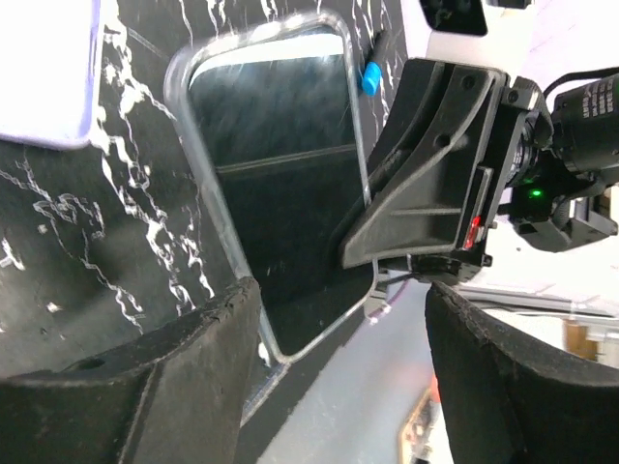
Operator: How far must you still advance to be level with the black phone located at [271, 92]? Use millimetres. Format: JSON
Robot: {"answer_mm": 53}
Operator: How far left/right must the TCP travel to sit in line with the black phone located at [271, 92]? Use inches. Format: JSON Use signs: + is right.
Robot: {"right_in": -1.0}
